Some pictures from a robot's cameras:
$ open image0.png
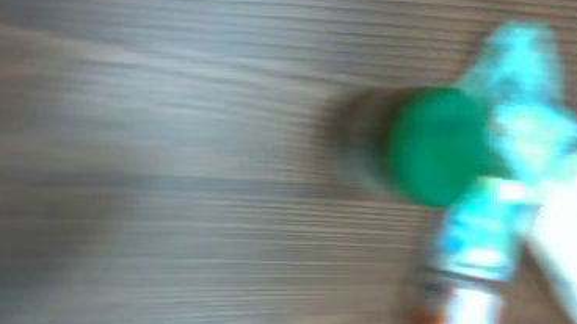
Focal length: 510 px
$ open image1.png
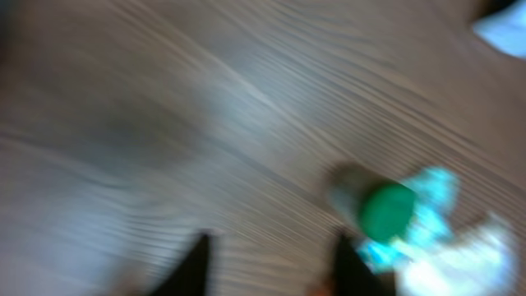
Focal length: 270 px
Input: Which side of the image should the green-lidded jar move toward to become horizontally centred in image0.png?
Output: left
